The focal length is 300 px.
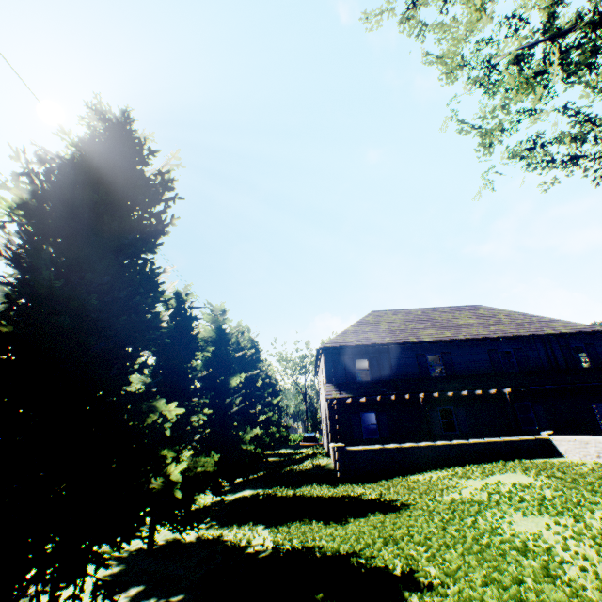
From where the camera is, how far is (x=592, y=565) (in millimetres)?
4328

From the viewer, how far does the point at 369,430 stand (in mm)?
24625

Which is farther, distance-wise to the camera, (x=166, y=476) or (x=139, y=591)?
(x=139, y=591)

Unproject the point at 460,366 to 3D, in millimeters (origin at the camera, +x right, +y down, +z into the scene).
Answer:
(10892, 4466, 20562)

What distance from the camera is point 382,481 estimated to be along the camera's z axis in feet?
42.2

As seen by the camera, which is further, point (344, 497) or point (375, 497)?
point (344, 497)

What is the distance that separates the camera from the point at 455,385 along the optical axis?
758 inches

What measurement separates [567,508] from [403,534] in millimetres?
3692

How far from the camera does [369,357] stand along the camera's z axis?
20.9 metres

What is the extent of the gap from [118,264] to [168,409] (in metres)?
3.47

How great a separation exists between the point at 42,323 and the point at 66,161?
4.28 m

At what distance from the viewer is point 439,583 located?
15.4 feet

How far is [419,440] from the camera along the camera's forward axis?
61.8 ft

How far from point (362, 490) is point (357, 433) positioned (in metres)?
7.02

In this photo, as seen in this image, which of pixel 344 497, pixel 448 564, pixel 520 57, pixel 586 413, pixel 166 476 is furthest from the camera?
pixel 586 413

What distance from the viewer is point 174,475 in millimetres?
6664

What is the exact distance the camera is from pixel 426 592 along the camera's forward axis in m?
4.60

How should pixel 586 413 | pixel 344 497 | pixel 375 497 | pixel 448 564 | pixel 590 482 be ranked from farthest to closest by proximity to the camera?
pixel 586 413 > pixel 344 497 > pixel 375 497 > pixel 590 482 > pixel 448 564

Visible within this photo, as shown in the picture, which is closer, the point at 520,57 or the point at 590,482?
the point at 590,482

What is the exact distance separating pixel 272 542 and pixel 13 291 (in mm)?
9118

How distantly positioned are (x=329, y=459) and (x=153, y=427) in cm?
1518

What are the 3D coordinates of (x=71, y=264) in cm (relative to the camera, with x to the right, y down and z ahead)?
(-525, -83, 687)

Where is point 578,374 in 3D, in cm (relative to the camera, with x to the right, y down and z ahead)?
(1809, 481, 1959)
